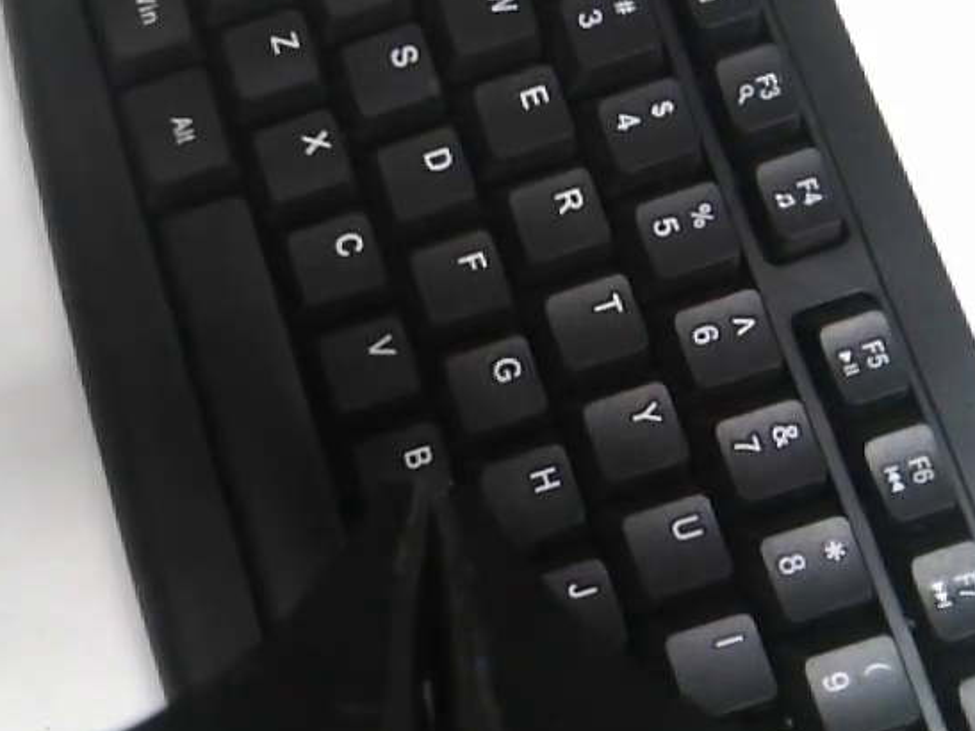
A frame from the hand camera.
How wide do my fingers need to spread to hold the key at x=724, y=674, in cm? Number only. 1.4
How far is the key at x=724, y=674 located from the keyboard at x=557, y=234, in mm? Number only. 74
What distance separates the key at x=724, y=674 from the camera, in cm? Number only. 13.7
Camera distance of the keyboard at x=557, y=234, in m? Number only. 0.148
